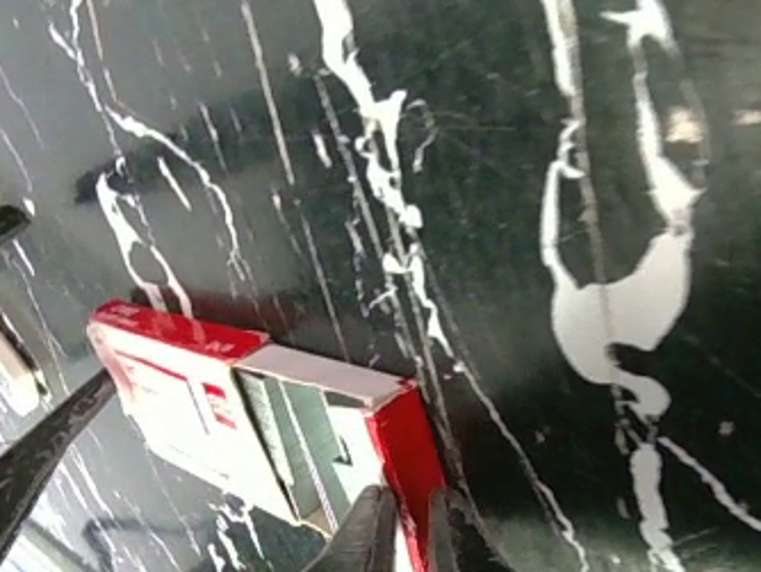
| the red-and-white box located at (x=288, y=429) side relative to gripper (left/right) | Left |
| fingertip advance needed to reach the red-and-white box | 19 mm |
